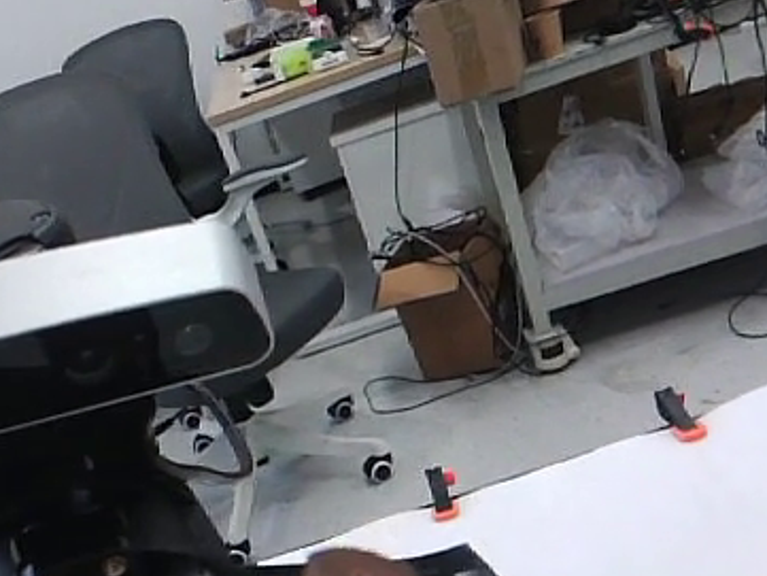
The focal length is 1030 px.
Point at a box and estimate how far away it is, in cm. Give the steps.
Pixel: (472, 26)
Edges: (428, 56), (522, 28)
Size in pixels = √((522 - 428)² + (56 - 28)²) = 98 px
True size ≈ 19.2 cm
Distance from the camera = focal length × true size / size in pixels = 1030 × 19.2 / 98 = 201.8 cm
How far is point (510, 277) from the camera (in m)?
2.424
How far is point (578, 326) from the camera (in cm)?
253.0
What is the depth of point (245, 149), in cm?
322.9
